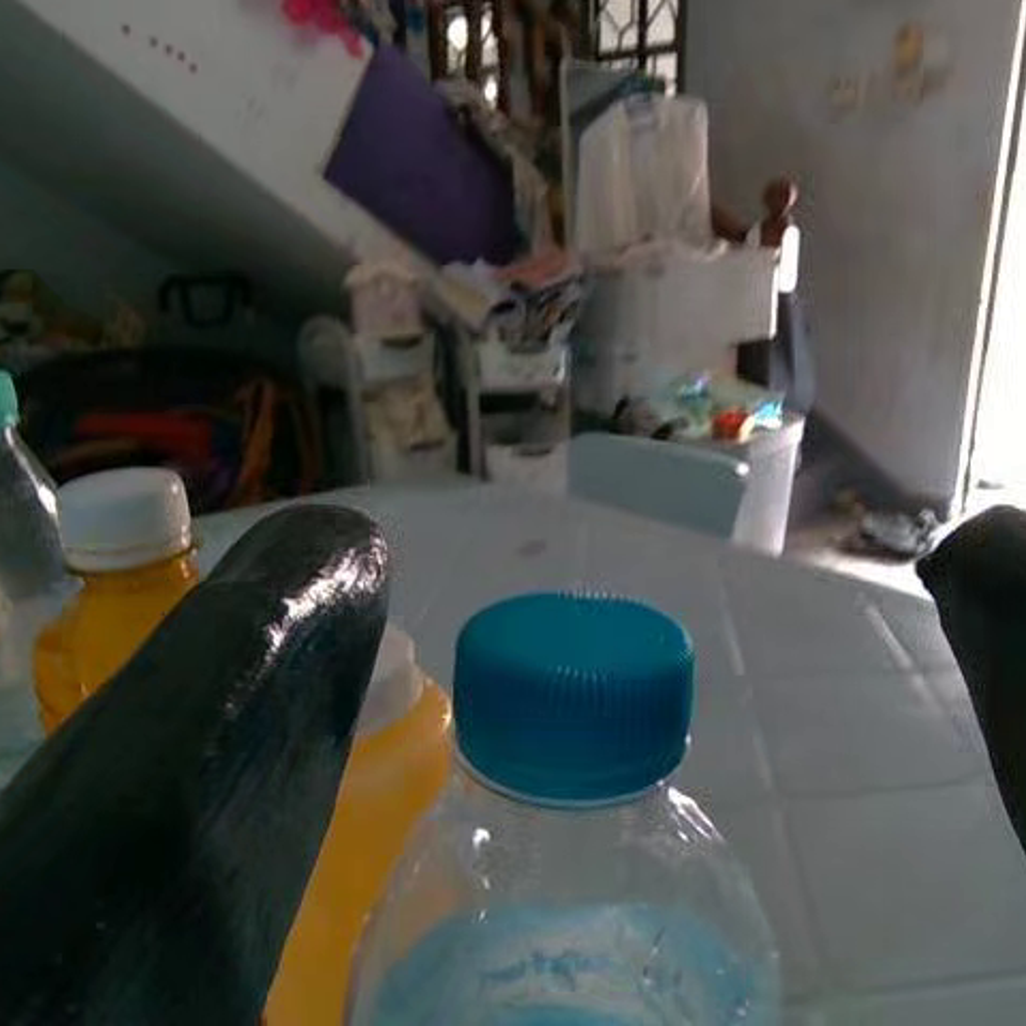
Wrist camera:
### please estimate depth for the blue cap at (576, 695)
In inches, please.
4

